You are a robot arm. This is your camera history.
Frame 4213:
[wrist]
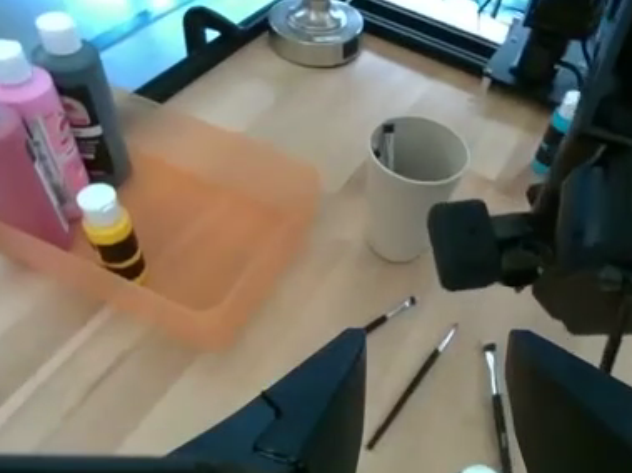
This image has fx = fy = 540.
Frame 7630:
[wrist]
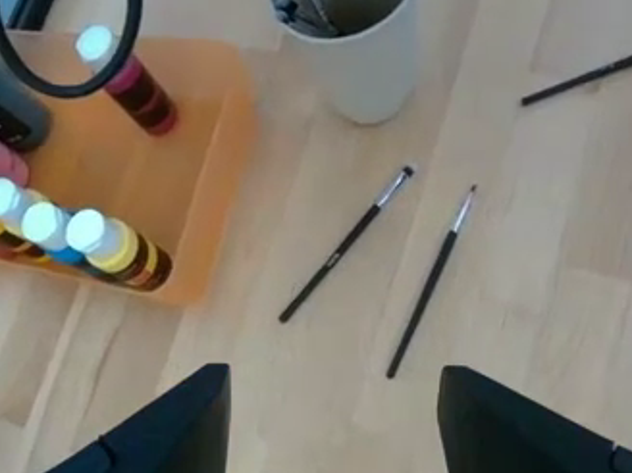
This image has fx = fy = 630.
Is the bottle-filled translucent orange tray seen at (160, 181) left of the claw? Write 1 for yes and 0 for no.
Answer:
1
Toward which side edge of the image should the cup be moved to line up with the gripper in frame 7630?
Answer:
left
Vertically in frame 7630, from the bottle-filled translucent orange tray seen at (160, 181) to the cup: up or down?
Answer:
up
